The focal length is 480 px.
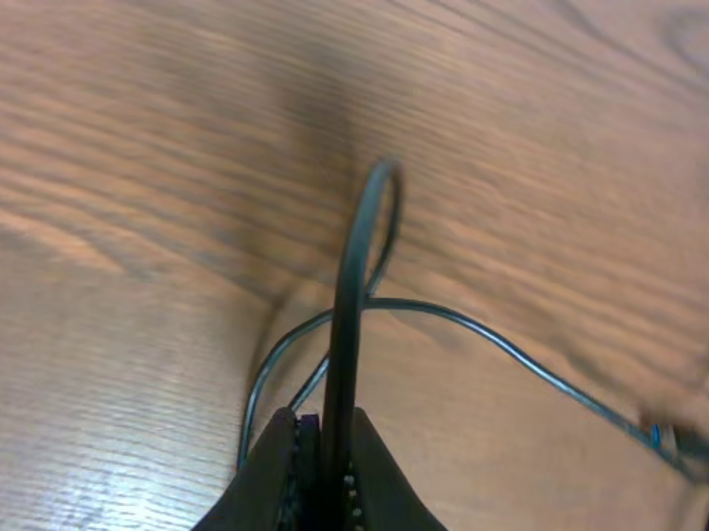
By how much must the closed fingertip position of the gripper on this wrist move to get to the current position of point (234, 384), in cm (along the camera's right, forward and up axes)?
(-5.0, 13.1, -2.3)

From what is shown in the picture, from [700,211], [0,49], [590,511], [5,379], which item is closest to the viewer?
[5,379]

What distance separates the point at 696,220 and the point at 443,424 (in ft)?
0.701

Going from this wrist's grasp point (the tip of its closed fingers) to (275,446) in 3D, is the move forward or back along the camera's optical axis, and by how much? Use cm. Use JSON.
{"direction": "back", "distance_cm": 2.0}

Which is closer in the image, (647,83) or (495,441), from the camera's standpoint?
(495,441)

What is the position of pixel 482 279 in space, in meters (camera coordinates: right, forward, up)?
(0.070, 0.270, -0.008)

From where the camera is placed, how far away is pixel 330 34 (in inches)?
10.81

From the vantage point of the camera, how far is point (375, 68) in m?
0.278

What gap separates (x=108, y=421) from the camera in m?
0.209

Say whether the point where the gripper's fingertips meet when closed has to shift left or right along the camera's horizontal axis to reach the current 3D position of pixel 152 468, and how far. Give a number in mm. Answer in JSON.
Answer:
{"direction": "left", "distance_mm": 84}

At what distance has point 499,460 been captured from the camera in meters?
0.253

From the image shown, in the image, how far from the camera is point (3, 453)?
196 millimetres

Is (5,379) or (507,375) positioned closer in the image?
(5,379)

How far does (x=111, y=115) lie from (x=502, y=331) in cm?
23.5

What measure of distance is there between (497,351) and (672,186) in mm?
167

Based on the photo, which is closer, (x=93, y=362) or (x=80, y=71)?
(x=93, y=362)

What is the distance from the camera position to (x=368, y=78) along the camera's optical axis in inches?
10.85

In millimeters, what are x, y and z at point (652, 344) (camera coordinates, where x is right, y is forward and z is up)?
(173, 290, -46)

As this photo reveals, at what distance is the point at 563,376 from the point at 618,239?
9.2 centimetres

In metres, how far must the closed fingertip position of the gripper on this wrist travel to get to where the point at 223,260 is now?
0.156

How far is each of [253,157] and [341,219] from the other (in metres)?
0.057

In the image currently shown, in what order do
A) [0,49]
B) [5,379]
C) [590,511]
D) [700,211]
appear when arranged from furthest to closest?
[700,211]
[590,511]
[0,49]
[5,379]

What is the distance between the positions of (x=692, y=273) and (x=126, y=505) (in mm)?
341

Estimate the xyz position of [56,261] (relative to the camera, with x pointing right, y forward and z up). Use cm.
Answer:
(-14.0, 21.5, 0.2)

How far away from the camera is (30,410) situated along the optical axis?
20.1 cm

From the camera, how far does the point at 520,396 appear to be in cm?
26.3

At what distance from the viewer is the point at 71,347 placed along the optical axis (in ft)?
0.690
